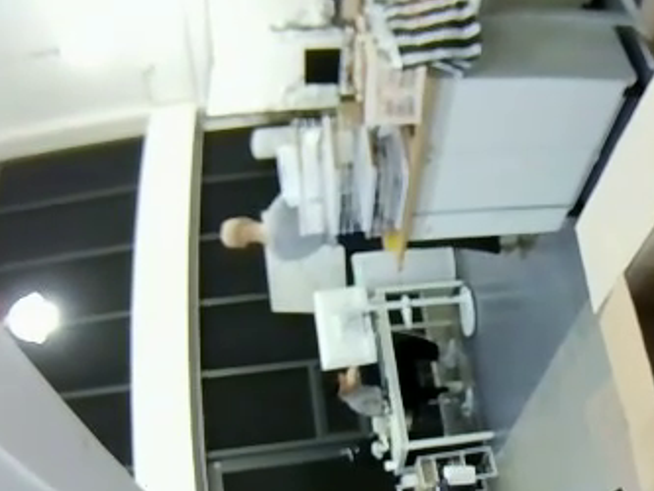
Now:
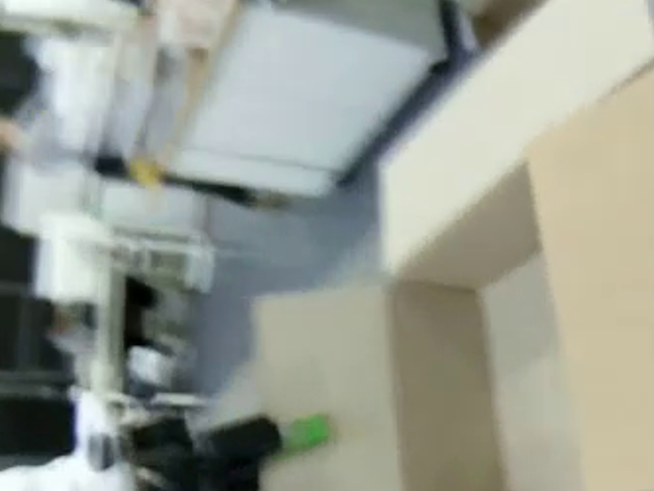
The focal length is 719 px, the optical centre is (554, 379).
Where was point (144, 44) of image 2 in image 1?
[354, 128]
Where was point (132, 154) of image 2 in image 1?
[372, 226]
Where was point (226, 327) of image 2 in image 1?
[497, 363]
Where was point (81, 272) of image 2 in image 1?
[357, 339]
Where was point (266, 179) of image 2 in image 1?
[504, 226]
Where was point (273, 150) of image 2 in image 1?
[503, 198]
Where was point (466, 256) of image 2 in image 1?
[650, 287]
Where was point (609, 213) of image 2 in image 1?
out of view
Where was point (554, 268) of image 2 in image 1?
out of view
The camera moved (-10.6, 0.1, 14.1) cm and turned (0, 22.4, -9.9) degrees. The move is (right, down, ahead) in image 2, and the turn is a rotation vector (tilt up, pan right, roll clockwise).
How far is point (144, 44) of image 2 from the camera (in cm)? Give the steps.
Match in image 1: (354, 128)
Lens distortion: too large to triangulate
Depth ≈ 214.9 cm
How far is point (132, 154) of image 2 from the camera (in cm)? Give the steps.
Match in image 1: (372, 226)
Lens distortion: too large to triangulate
Depth ≈ 228.1 cm
